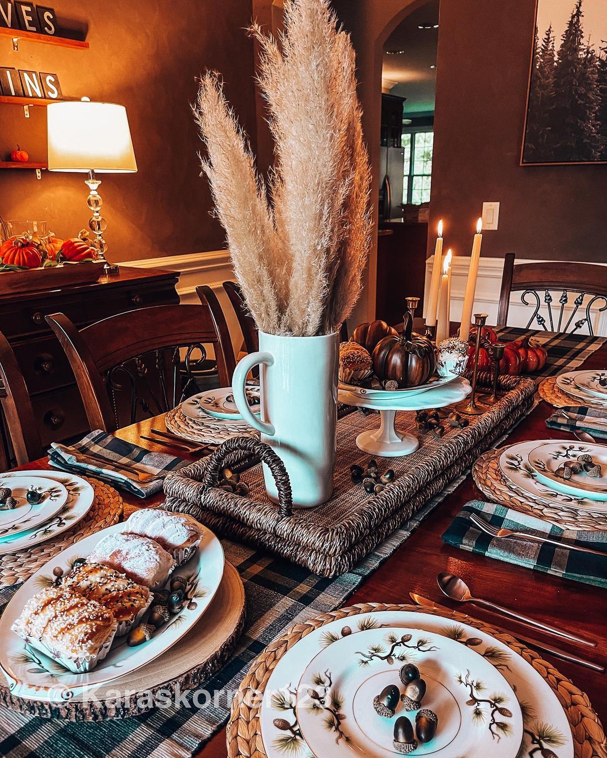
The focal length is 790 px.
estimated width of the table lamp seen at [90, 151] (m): 0.3
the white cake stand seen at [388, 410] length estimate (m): 0.2
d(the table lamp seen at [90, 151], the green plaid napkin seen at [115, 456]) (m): 1.8
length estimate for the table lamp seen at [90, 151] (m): 0.6
